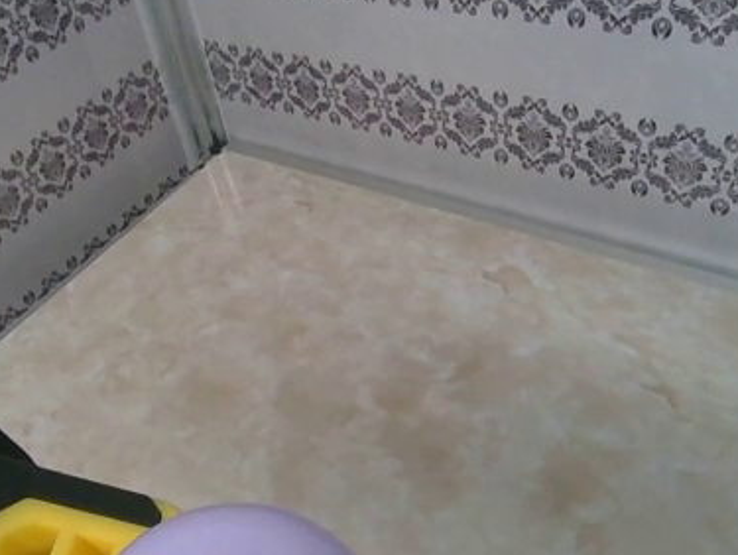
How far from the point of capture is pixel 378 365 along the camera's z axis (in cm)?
59.3

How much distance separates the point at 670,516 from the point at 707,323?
0.165m

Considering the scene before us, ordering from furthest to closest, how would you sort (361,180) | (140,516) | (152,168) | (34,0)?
(152,168) → (361,180) → (34,0) → (140,516)

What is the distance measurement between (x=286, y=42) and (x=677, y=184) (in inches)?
14.92

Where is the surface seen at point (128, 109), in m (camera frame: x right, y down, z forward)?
(-0.256, -0.179, 0.811)

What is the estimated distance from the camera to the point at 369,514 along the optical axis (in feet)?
1.637

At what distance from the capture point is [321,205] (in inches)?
29.61

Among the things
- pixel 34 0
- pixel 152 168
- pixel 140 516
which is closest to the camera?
pixel 140 516

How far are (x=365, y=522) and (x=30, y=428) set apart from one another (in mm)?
286

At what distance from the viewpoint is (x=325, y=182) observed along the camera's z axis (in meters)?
0.779

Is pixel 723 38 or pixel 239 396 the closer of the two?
pixel 723 38

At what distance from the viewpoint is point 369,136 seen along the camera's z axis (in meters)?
0.772

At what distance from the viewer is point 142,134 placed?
837mm

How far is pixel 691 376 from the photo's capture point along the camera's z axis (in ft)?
1.803

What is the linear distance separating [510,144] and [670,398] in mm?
256

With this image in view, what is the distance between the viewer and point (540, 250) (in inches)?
26.10

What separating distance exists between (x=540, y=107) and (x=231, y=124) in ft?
1.260

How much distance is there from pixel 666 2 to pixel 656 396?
26.2 cm

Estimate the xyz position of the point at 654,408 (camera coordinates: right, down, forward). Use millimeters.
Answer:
(190, 88, 534)

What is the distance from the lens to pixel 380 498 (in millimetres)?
507

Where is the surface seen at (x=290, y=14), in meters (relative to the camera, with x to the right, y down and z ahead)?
(-0.075, -0.246, 0.731)

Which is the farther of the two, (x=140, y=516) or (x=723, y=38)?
(x=723, y=38)

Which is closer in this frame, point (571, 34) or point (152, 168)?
point (571, 34)
